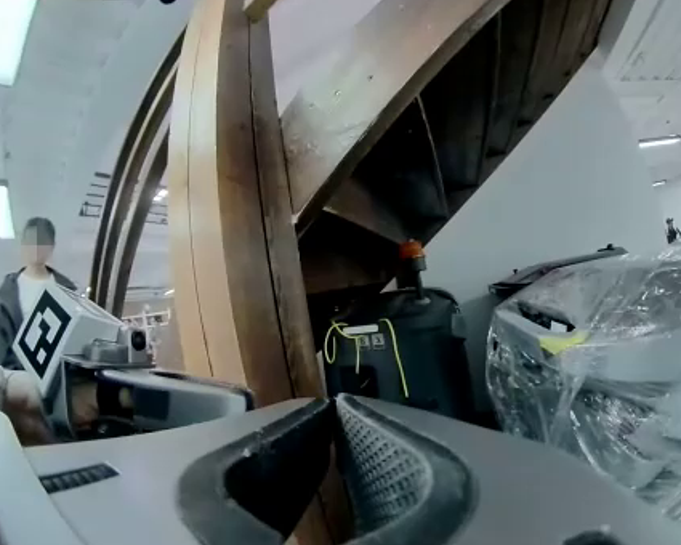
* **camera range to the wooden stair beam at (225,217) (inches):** 11.8
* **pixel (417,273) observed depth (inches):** 36.2
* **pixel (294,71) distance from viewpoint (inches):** 17.5
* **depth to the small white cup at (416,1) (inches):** Not in frame
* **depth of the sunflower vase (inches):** Not found
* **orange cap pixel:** (414,249)
